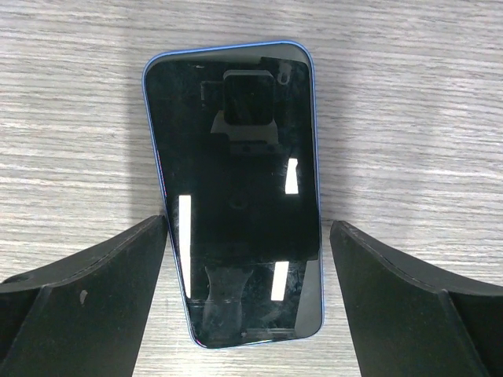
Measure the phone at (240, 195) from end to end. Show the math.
True size ~ 14.2 cm
Edges: (225, 46), (255, 342)
Size in the image = sqrt((255 - 225)**2 + (342 - 46)**2) = 298 px
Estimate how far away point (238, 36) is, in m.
0.127
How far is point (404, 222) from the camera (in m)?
0.156
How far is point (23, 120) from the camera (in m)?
0.134
